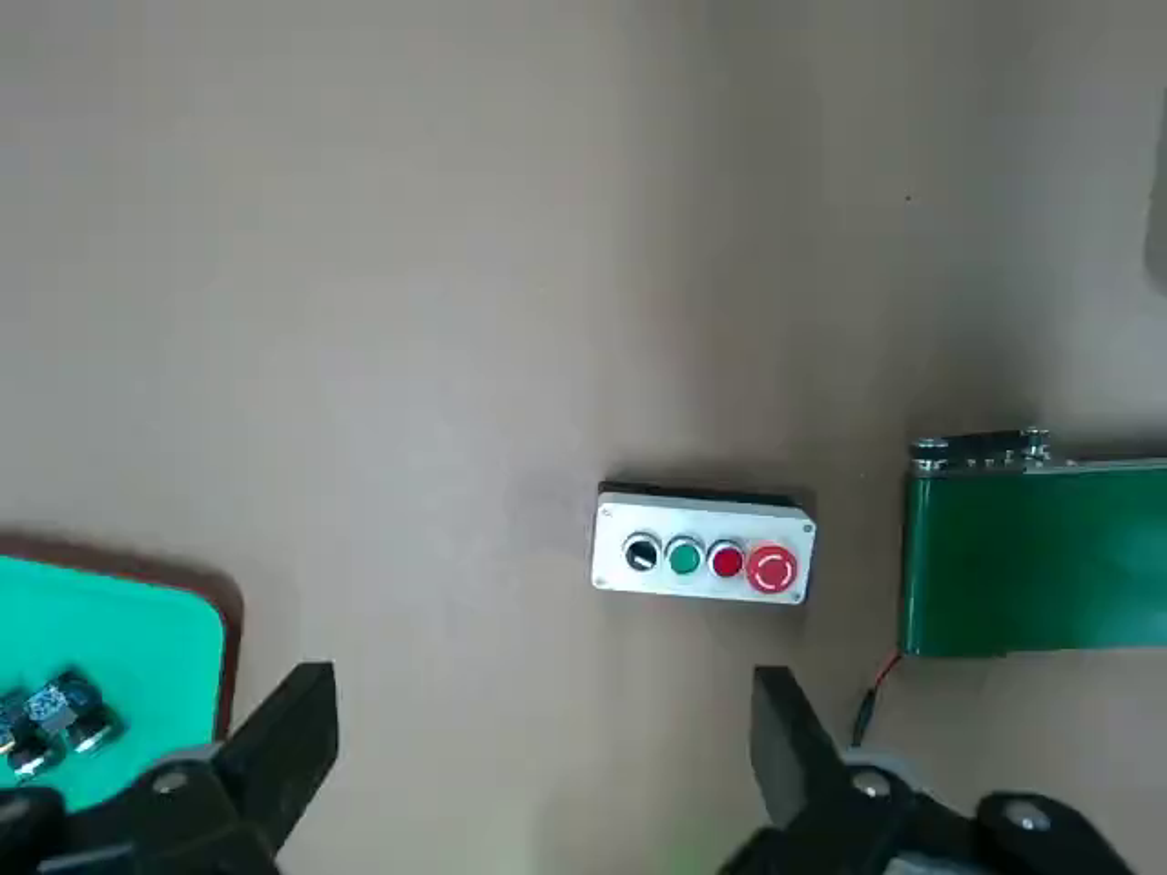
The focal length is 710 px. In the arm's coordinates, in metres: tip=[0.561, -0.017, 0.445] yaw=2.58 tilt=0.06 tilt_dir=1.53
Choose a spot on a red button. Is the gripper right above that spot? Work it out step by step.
Red button: at (772, 569)
Spot straight below the gripper: (569, 412)
Error right in the image ≈ 0.153 m
Error up in the image ≈ -0.109 m
Image right, in the arm's axes = (cos(yaw), sin(yaw)) = (cos(2.58), sin(2.58)) = (-0.846, 0.533)
Image up, in the arm's axes = (-sin(yaw), cos(yaw)) = (-0.533, -0.846)
Move = error right · image right + error up · image up = 0.153 · (-0.846, 0.533) + (-0.109) · (-0.533, -0.846) = (-0.071, 0.174) m
Goal = tip + move = (0.561, -0.017) + (-0.071, 0.174) = (0.490, 0.157) m
Distance to move = √((-0.071)² + 0.174²) = 0.188 m
Lined up (within 0.02 m)? 0.188 ≥ 0.02, so no
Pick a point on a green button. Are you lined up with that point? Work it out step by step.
Green button: at (682, 556)
Spot straight below the gripper: (569, 412)
Error right in the image ≈ 0.086 m
Error up in the image ≈ -0.102 m
Image right, in the arm's axes = (cos(yaw), sin(yaw)) = (cos(2.58), sin(2.58)) = (-0.846, 0.533)
Image up, in the arm's axes = (-sin(yaw), cos(yaw)) = (-0.533, -0.846)
Move = error right · image right + error up · image up = 0.086 · (-0.846, 0.533) + (-0.102) · (-0.533, -0.846) = (-0.018, 0.132) m
Goal = tip + move = (0.561, -0.017) + (-0.018, 0.132) = (0.543, 0.115) m
Distance to move = √((-0.018)² + 0.132²) = 0.133 m
Lined up (within 0.02 m)? 0.133 ≥ 0.02, so no
